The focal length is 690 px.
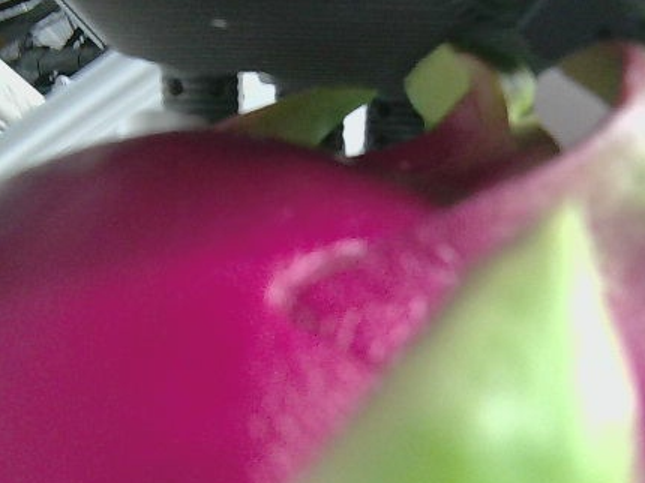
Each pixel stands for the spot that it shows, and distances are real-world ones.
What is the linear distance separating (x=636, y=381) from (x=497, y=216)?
0.097 ft

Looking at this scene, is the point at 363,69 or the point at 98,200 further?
the point at 363,69

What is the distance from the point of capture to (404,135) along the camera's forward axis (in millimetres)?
155

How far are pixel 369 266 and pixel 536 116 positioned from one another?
3.9 centimetres

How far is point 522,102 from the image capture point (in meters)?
0.11

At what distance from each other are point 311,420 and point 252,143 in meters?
0.04

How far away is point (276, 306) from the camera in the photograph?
0.258ft

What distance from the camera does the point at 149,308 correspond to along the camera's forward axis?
0.07 m

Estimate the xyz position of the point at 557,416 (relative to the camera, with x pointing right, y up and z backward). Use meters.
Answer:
(0.028, -0.021, -0.082)

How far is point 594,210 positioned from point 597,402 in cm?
2.4

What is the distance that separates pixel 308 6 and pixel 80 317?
0.185 feet

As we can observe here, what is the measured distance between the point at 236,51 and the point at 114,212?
4.5 centimetres

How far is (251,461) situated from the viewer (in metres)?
0.07

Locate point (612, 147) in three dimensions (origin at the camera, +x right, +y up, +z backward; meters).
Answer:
(0.037, 0.012, -0.090)

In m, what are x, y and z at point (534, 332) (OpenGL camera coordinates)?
(0.026, -0.011, -0.084)

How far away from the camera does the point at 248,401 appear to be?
75mm

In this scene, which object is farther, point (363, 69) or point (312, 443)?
point (363, 69)

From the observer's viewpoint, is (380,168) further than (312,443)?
Yes

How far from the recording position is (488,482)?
0.08 m

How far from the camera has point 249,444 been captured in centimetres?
7.4

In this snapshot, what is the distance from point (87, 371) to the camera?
74 millimetres
